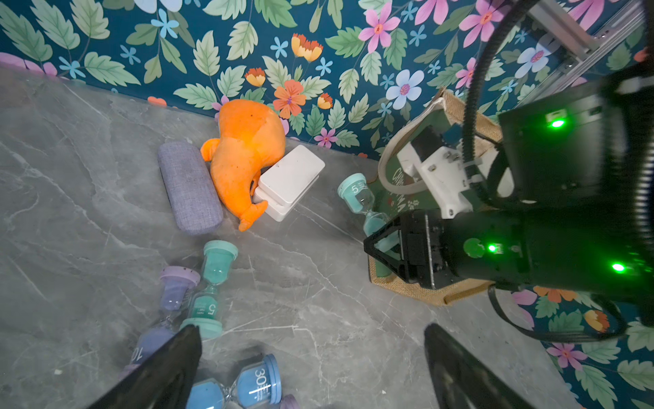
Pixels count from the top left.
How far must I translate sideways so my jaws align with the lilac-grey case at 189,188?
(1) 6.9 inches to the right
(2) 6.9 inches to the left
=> (2)
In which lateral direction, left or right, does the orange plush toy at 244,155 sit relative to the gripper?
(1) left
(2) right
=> (1)
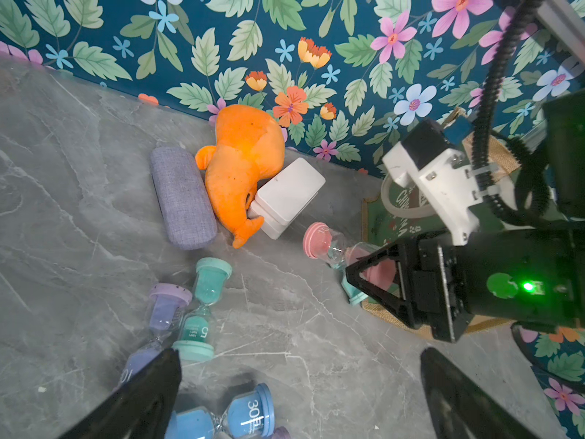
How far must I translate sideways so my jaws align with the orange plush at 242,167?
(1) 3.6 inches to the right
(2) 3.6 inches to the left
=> (2)
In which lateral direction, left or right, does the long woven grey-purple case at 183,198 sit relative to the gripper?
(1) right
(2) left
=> (2)
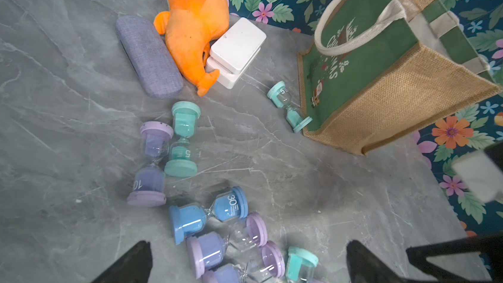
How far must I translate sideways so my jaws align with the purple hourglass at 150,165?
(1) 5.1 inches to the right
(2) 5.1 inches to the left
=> (2)
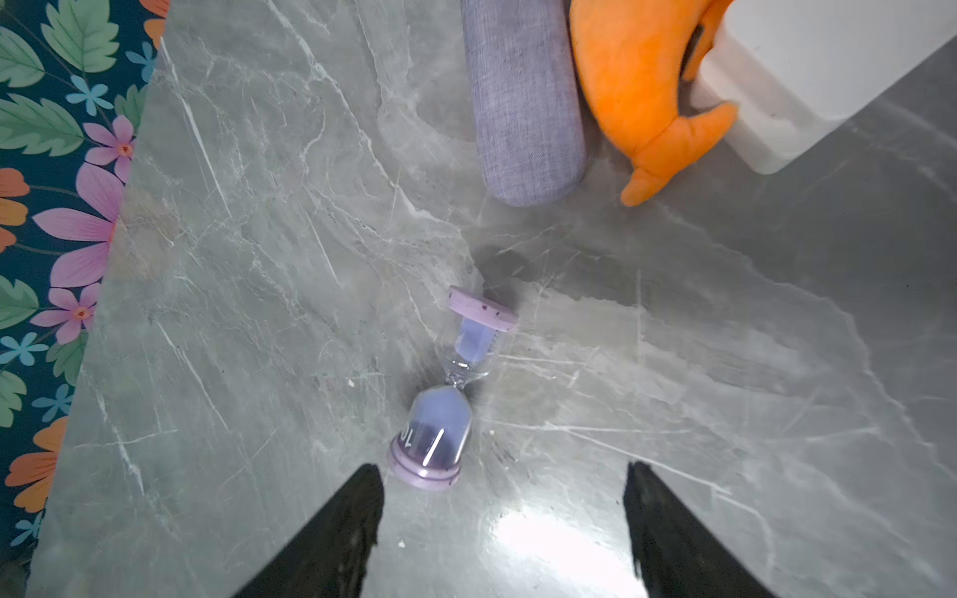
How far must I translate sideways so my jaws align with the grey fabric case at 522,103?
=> 0.5 inches to the right
